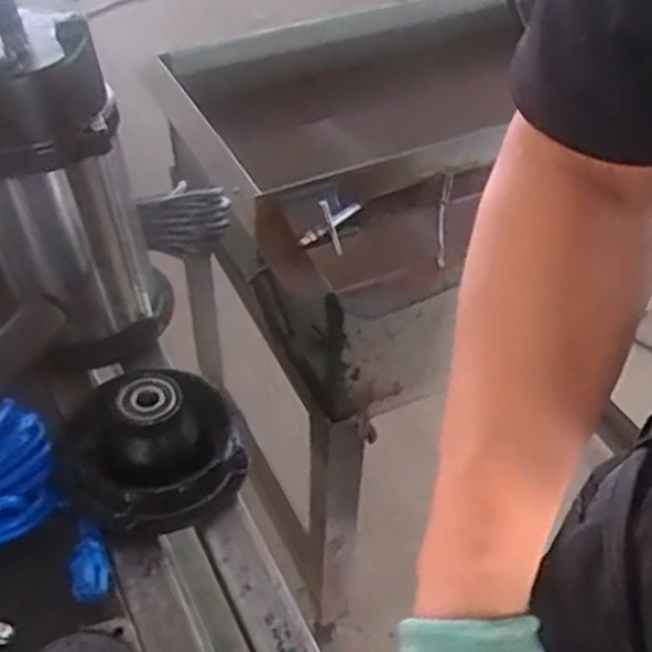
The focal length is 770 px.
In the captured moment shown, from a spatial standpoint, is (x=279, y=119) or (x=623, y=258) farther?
(x=279, y=119)

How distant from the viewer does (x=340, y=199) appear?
819 mm

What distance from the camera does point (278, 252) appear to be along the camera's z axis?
79.1 cm

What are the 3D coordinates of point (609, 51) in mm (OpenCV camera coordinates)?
(106, -103, 295)

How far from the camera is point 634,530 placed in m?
0.469

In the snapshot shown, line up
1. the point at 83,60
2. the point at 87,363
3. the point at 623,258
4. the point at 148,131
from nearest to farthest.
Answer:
the point at 623,258
the point at 83,60
the point at 87,363
the point at 148,131

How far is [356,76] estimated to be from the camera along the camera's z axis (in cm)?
126.3

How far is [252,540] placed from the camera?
1.810 feet

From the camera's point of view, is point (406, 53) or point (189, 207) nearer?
point (189, 207)

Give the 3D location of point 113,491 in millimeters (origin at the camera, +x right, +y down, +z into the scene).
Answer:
(-150, 117, 541)

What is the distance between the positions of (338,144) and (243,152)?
170 mm

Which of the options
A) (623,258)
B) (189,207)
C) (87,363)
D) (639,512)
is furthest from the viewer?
(189,207)

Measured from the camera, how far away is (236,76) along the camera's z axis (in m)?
1.178

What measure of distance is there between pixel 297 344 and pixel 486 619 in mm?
663

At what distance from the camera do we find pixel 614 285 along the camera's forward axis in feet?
1.187

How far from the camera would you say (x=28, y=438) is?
1.854 feet

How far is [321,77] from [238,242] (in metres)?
0.457

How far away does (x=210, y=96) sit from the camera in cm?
115.4

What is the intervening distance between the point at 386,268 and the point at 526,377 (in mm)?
424

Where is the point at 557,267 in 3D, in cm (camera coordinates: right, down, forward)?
(10.7, -2.7, 35.7)

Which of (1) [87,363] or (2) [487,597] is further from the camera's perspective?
(1) [87,363]

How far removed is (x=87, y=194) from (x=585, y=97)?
1.273ft

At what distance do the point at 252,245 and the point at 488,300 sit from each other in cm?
59.3
